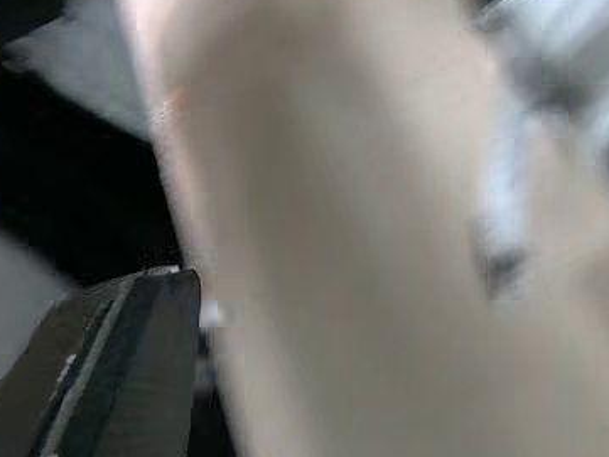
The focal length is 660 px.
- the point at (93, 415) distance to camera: 6 cm
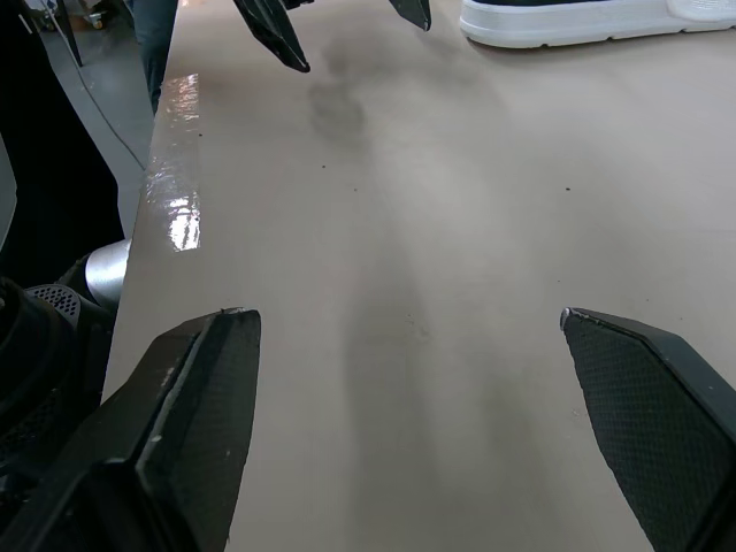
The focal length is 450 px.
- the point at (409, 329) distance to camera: 16 cm
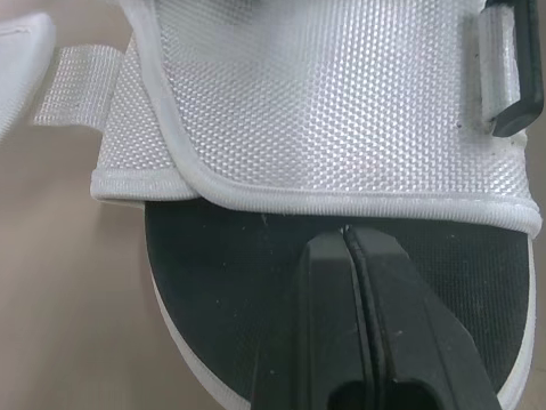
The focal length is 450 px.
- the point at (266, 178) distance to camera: 11 cm
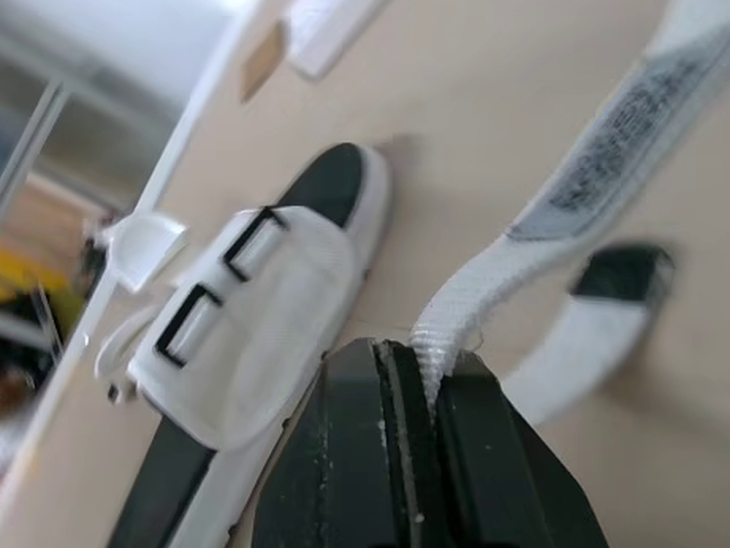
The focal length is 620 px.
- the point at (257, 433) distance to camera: 25 cm
